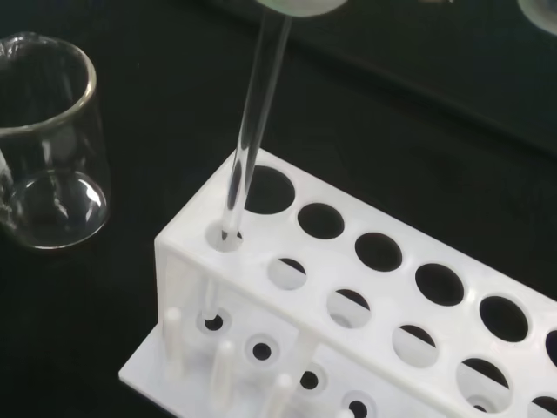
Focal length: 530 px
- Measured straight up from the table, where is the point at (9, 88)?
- 7.2 centimetres
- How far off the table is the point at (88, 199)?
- 2.6 centimetres
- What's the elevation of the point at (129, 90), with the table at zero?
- 0.0 centimetres
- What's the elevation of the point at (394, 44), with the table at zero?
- 0.0 centimetres
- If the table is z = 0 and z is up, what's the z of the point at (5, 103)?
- 6.5 centimetres
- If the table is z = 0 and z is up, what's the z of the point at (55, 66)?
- 8.4 centimetres
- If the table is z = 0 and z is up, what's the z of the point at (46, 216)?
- 2.4 centimetres
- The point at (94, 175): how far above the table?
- 4.1 centimetres
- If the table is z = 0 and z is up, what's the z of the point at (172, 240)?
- 8.8 centimetres
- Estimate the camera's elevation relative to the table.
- 27.4 centimetres
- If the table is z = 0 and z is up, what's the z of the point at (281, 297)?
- 8.8 centimetres
